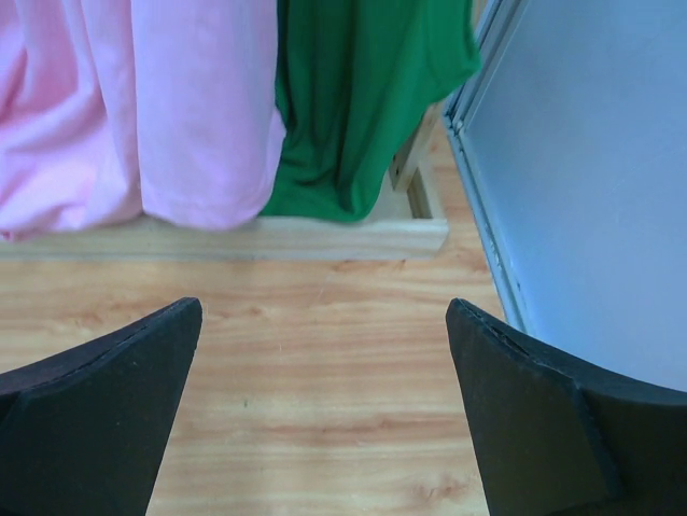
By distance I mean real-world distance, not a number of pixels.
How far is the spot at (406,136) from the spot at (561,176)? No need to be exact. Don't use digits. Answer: two hundred fourteen millimetres
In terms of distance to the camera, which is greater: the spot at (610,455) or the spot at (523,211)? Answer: the spot at (523,211)
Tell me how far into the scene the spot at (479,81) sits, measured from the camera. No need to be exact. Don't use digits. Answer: six hundred one millimetres
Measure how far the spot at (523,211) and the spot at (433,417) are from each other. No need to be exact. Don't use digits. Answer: two hundred eighty-eight millimetres
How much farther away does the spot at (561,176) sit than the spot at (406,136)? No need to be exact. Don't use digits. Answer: one hundred seven millimetres
